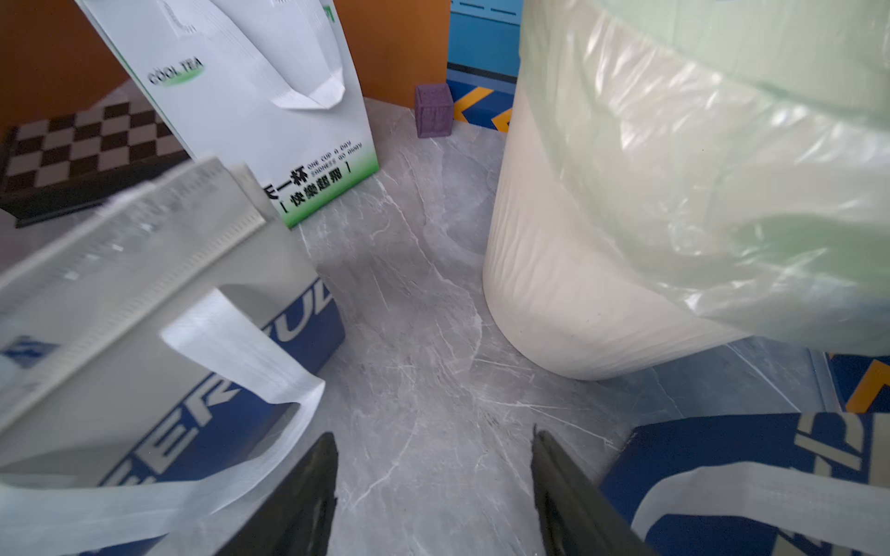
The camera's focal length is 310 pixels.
Estimate the sideways and vertical offset of the blue-and-white bag seen at <144, 313> from the gripper's line of sight.
=> Left by 10.9 centimeters, then up by 2.3 centimeters.
How far would my fingertips travel in a straight line to get to the pale bin seen at <555, 269>?
=> ~15.6 centimeters.
Is the blue-and-white bag seen at <144, 313> still farther away than 6.5 centimeters along the line the tool tip is pointing?
=> No.
